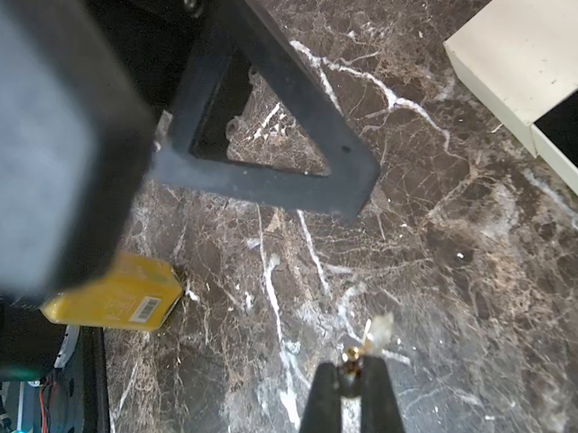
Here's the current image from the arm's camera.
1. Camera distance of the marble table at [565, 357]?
About 15.9 cm from the camera.
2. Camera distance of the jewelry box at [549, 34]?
About 16.5 cm from the camera.
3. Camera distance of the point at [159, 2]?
About 10.7 cm from the camera.
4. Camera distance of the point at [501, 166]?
About 19.9 cm from the camera.
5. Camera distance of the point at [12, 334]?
About 37.1 cm from the camera.
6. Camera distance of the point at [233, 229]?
About 32.7 cm from the camera.
